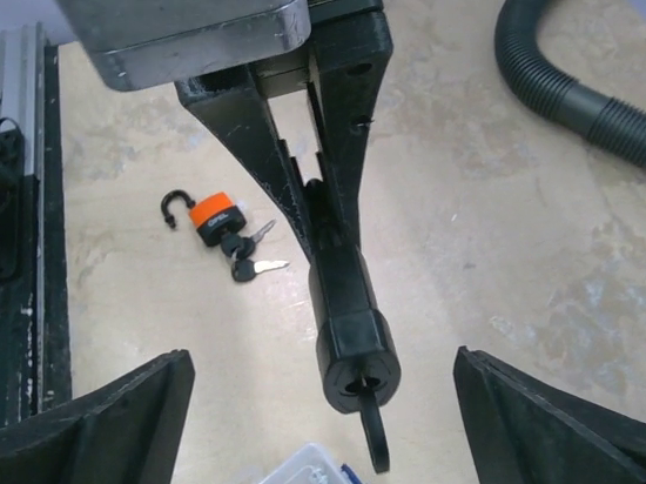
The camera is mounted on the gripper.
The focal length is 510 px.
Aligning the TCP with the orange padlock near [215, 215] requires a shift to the left.
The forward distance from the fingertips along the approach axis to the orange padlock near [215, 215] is 30.1 cm.
